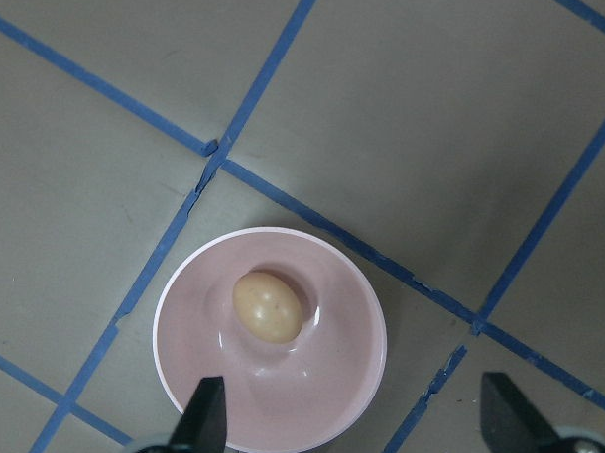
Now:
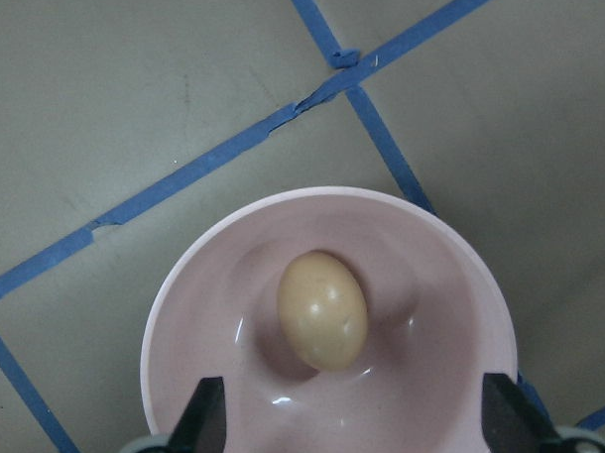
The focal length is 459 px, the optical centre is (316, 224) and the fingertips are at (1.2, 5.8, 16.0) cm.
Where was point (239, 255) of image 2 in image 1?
[202, 296]
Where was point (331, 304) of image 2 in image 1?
[268, 302]
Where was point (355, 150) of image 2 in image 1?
[245, 198]
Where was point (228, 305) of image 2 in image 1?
[212, 330]
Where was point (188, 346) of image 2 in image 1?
[194, 364]
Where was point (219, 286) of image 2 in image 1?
[200, 322]
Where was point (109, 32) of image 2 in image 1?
[66, 202]
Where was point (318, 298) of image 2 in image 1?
[258, 301]
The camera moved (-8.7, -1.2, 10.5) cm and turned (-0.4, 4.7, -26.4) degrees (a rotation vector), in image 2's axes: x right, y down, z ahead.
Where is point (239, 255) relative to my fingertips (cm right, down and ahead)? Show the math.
Same point in image 1: (202, 296)
Lens distortion: small
With the camera's turn undone = (202, 296) rotated by (0.4, -4.7, 26.4) degrees = (142, 226)
Parallax in x = 142 - 239 = -97 px
Pixels from centre = 142 - 316 = -174 px
Depth = (focal length × move right - pixels from centre × move ahead) / parallax = (459 × (-8.7) - (-174) × 10.5) / (-97) = (-3993.3 - (-1827)) / (-97) = -2166.3 / (-97) = 22.3 cm
Right of the camera = (x - centre x) × depth / focal length = (239 - 316) × 22.3 / 459 = -3.7 cm
Down from the camera = (y - centre y) × depth / focal length = (255 - 224) × 22.3 / 459 = 1.5 cm
From the fingertips = (right, down, depth) - fingertips = (-3.7, 1.5, 22.3) - (1.2, 5.8, 16.0) = (-4.9, -4.3, 6.3) cm
Between the fingers? no
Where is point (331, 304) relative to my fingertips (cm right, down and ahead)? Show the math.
Same point in image 1: (268, 302)
Lens distortion: small
With the camera's turn undone = (268, 302) rotated by (0.4, -4.7, 26.4) degrees = (201, 261)
Parallax in x = 201 - 331 = -130 px
Pixels from centre = 201 - 316 = -115 px
Depth = (focal length × move right - pixels from centre × move ahead) / parallax = (459 × (-8.7) - (-115) × 10.5) / (-130) = (-3993.3 - (-1207.5)) / (-130) = -2785.8 / (-130) = 21.4 cm
Right of the camera = (x - centre x) × depth / focal length = (331 - 316) × 21.4 / 459 = 0.7 cm
Down from the camera = (y - centre y) × depth / focal length = (304 - 224) × 21.4 / 459 = 3.7 cm
From the fingertips = (right, down, depth) - fingertips = (0.7, 3.7, 21.4) - (1.2, 5.8, 16.0) = (-0.5, -2.1, 5.4) cm
Between the fingers? no
